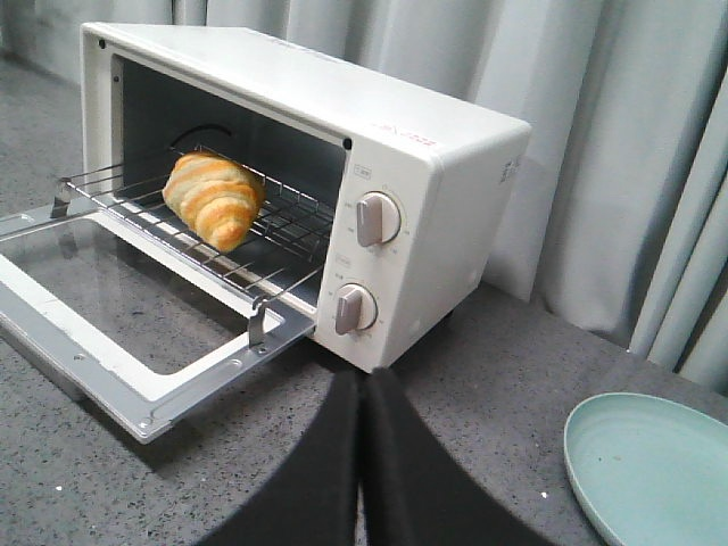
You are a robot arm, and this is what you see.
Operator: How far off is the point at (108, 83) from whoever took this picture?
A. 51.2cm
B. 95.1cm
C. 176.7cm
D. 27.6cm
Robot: A
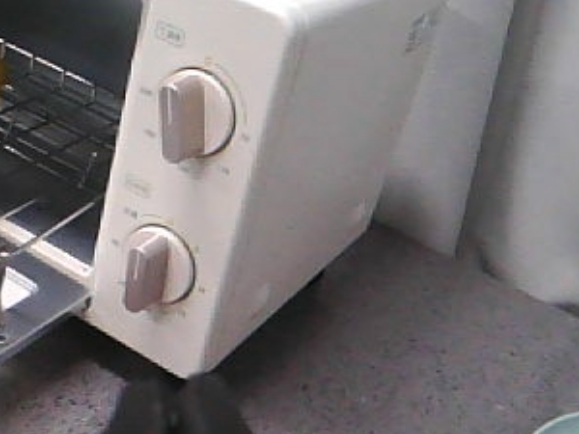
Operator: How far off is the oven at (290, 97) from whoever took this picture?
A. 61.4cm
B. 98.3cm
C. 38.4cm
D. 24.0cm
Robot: C
